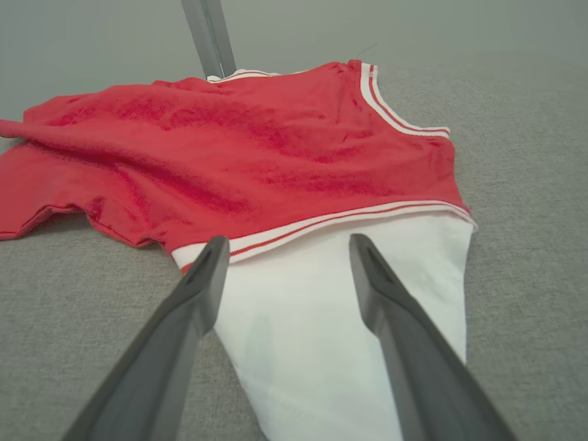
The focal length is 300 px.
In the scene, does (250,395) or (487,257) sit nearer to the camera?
(250,395)

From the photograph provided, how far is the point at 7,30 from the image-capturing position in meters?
0.546

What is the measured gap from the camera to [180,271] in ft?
0.557

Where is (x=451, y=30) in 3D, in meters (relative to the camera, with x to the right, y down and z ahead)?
(0.298, -0.361, 0.573)

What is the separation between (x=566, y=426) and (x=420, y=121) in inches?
8.19

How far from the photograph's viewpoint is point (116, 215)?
0.196 metres

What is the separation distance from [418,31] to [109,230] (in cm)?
64.3

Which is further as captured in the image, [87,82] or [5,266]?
[87,82]

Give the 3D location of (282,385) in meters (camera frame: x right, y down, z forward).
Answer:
(-0.005, 0.069, 0.125)

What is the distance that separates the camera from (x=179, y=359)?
6.7 cm

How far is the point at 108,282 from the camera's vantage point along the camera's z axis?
0.556ft

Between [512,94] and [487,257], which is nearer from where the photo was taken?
[487,257]

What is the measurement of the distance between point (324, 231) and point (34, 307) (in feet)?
0.574

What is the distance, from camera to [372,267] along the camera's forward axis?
9.2cm

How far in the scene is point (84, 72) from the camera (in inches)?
24.21

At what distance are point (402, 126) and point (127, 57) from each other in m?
0.623

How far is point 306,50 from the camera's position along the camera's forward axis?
61.1cm

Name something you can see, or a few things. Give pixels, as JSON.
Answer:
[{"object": "garment", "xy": [229, 140]}]
